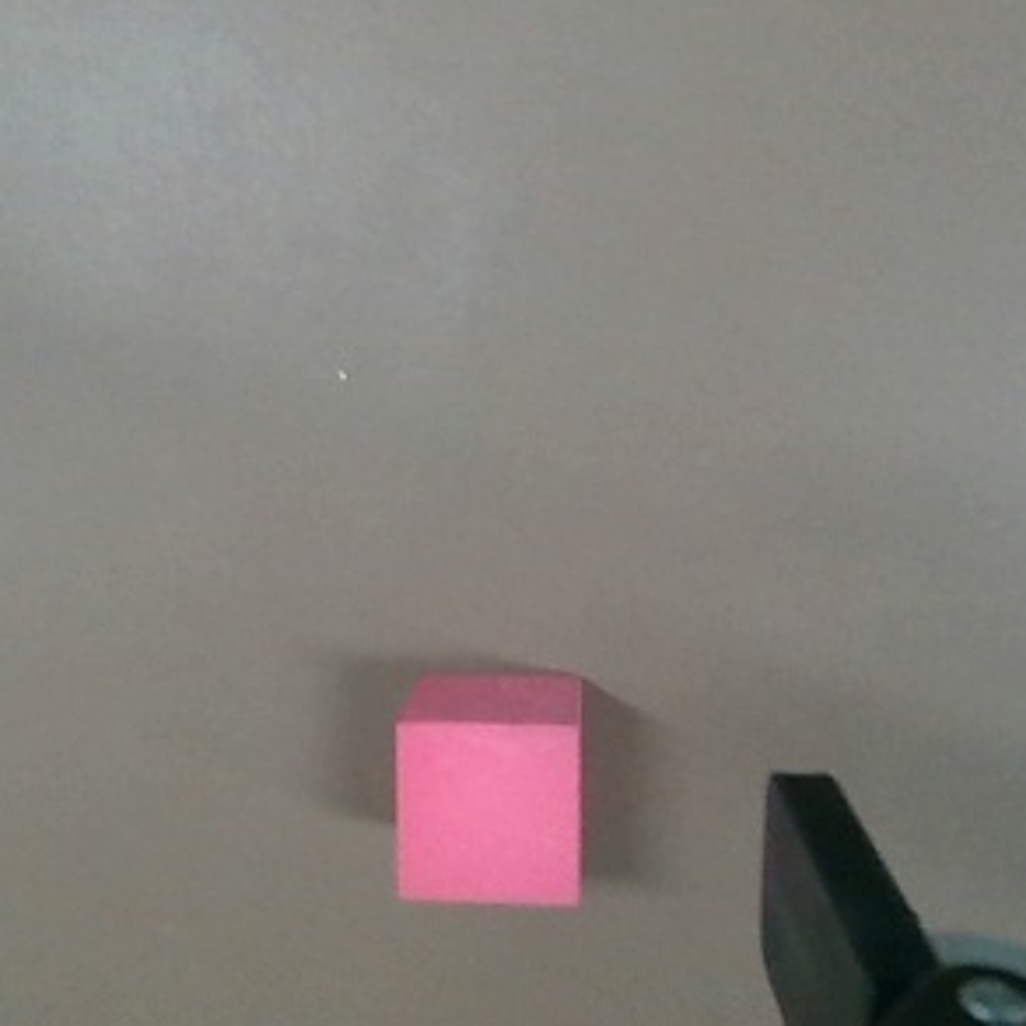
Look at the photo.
> Determine the physical width of the red cube.
6.2 centimeters
> Work out how far the red cube is from the camera's viewpoint.
43.8 centimeters
